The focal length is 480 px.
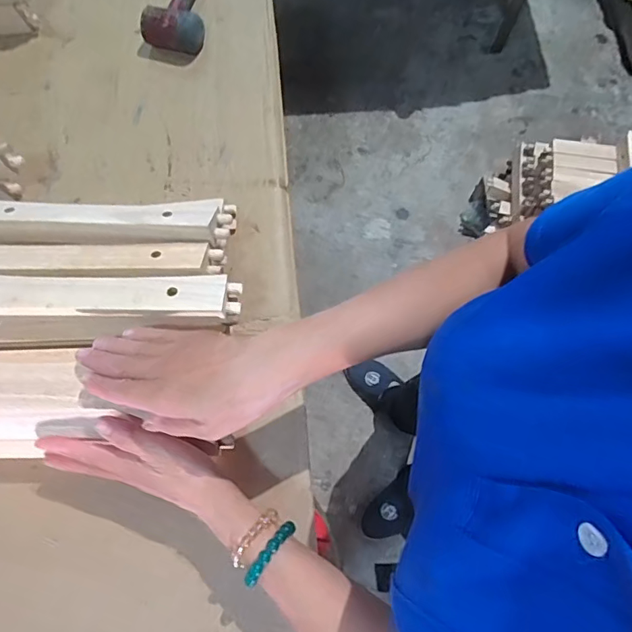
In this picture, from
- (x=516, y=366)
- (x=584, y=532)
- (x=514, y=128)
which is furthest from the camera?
(x=514, y=128)

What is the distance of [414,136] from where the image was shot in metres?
1.508

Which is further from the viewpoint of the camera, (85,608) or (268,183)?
(268,183)

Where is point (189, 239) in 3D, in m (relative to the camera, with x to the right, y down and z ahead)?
(-0.121, -0.073, 0.448)

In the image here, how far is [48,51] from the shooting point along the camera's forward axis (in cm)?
59.7

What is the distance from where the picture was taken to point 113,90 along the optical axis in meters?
0.588

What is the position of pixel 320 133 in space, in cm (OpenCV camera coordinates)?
(0.9, -56.6, 149.0)

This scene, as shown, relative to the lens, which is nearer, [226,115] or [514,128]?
[226,115]

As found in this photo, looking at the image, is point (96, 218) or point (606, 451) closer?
point (606, 451)

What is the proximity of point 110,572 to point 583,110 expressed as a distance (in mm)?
1671

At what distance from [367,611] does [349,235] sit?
1.140m

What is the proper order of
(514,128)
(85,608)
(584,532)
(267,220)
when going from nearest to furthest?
(584,532)
(85,608)
(267,220)
(514,128)

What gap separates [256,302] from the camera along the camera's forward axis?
20.11 inches

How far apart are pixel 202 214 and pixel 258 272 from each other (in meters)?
0.098

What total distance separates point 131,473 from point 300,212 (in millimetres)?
1111

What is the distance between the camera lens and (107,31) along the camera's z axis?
2.012 feet

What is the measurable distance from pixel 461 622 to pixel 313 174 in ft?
4.439

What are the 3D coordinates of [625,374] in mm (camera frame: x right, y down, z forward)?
(120, 22, 199)

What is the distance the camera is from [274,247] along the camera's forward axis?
0.535 metres

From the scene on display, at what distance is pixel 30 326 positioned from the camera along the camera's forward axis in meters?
0.414

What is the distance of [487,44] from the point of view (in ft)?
5.370

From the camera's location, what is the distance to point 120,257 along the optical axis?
0.428m

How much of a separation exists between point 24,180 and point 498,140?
136.6cm
